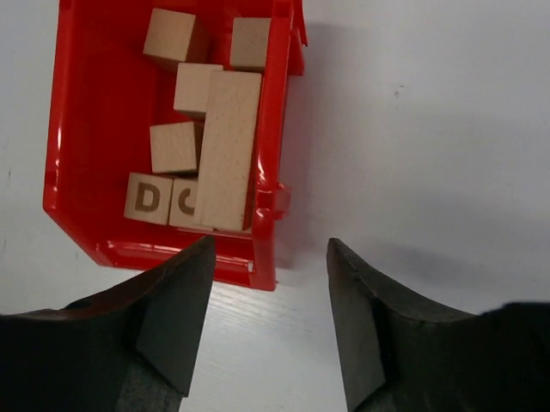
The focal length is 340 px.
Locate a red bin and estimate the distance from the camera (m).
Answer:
(84, 112), 0.188 m

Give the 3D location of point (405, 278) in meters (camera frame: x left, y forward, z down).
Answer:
(-0.082, 0.223, 0.049)

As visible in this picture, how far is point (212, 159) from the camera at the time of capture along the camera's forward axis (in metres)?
0.195

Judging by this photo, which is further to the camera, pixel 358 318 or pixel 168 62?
pixel 168 62

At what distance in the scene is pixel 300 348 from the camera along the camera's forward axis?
0.234 m

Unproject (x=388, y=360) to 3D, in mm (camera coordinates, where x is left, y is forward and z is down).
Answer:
(-21, 65, 31)

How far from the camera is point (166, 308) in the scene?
0.298 ft

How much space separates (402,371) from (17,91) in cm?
33.0

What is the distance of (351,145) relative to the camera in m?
0.227

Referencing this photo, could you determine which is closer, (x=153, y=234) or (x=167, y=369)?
(x=167, y=369)

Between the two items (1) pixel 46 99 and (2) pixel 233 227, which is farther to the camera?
(1) pixel 46 99

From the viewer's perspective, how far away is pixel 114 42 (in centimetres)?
20.3

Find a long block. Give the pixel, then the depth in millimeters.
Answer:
[229, 146], 193 millimeters

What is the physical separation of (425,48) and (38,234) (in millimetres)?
316

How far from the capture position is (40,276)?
0.862 feet

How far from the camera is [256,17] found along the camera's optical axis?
8.73 inches

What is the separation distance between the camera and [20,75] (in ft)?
0.863

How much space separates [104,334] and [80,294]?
238 millimetres

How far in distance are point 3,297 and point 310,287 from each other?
246 mm
